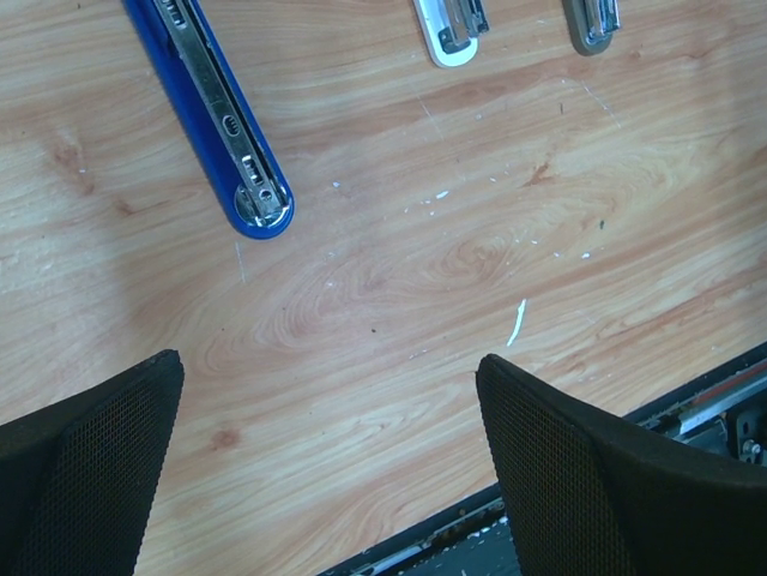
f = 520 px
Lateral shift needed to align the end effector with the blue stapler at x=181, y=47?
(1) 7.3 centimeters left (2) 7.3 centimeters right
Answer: (1) 7.3 centimeters left
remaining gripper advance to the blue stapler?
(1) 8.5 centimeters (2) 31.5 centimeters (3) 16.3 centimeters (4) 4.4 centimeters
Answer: (3) 16.3 centimeters
